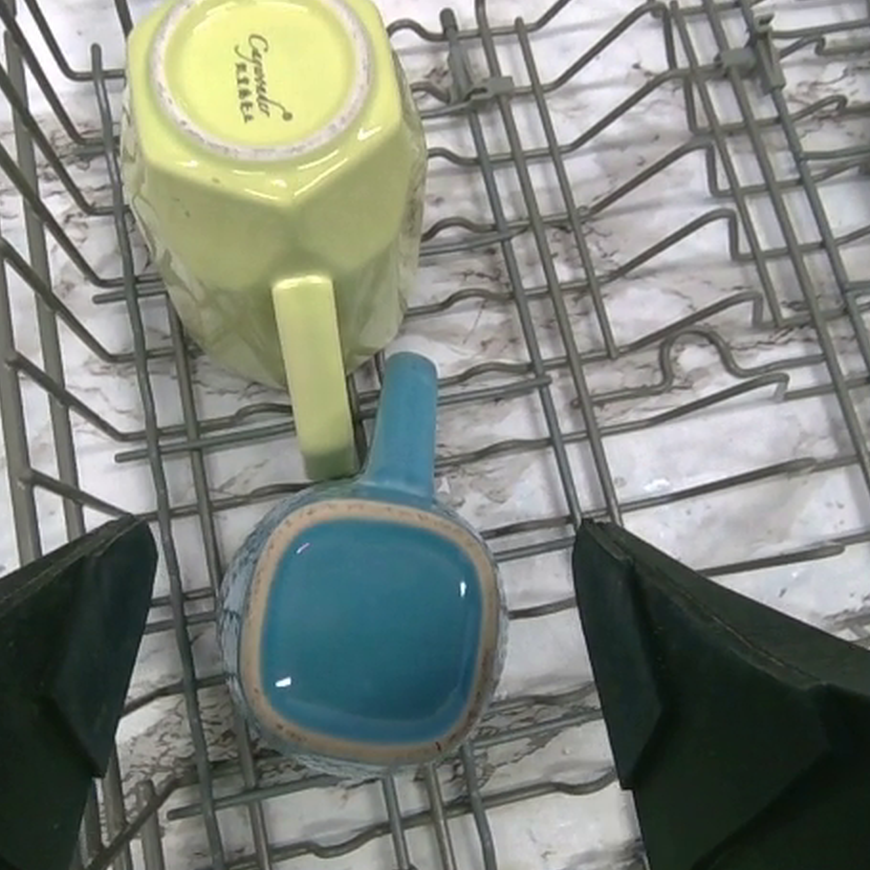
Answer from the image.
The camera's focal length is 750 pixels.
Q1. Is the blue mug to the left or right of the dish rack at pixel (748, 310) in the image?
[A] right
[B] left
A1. [B]

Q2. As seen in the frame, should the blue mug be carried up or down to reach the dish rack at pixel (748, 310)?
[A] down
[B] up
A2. [B]

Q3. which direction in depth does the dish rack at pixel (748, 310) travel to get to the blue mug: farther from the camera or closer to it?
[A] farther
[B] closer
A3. [B]

